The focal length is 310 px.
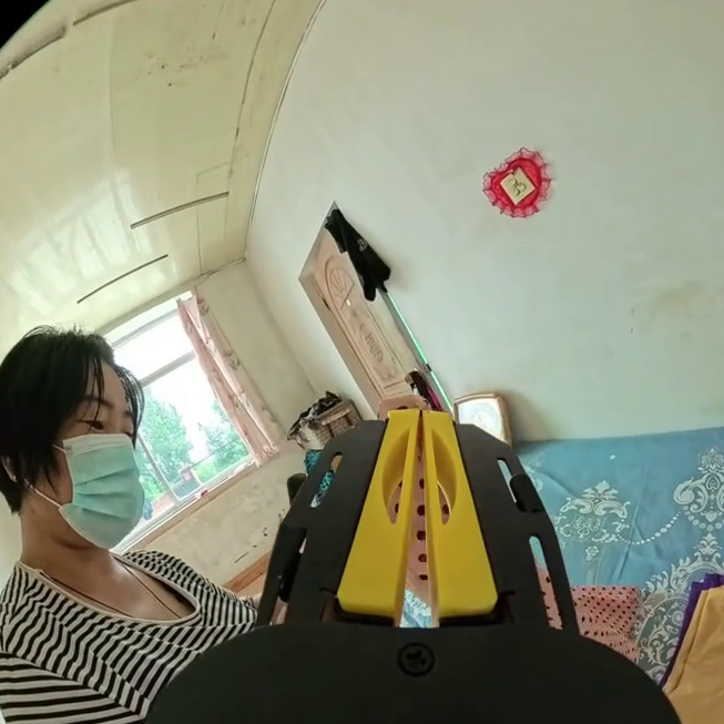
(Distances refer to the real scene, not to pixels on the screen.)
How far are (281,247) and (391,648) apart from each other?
282.7cm

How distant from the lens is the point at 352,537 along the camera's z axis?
0.066 metres

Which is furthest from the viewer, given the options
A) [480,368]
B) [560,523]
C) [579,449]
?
[480,368]

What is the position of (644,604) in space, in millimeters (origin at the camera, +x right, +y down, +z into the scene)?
(568, 474, 319)

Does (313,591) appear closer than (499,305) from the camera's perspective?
Yes

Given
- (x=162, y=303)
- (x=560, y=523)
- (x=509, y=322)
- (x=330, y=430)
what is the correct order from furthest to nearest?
1. (x=162, y=303)
2. (x=330, y=430)
3. (x=509, y=322)
4. (x=560, y=523)

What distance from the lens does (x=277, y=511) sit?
9.716ft

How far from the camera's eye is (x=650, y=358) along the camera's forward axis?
738 mm

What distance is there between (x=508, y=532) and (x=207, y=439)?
11.655ft

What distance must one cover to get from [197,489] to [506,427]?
313.6 centimetres

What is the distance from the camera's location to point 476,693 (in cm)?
2.8

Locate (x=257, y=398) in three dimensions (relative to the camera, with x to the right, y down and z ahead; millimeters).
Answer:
(-1092, 348, 3177)

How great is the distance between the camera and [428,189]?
1.231 meters

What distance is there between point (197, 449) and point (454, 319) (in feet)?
9.637

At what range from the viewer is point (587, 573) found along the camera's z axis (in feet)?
1.639

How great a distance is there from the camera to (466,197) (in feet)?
3.635

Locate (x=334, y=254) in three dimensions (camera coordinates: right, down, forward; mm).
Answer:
(-195, -714, 2052)

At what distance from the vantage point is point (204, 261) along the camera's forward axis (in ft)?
9.863

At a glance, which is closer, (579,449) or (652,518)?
(652,518)

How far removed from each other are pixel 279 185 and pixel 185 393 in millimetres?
2282

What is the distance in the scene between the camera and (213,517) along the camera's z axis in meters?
2.816

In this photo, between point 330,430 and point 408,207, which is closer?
point 408,207

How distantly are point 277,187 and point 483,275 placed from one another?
180.8cm
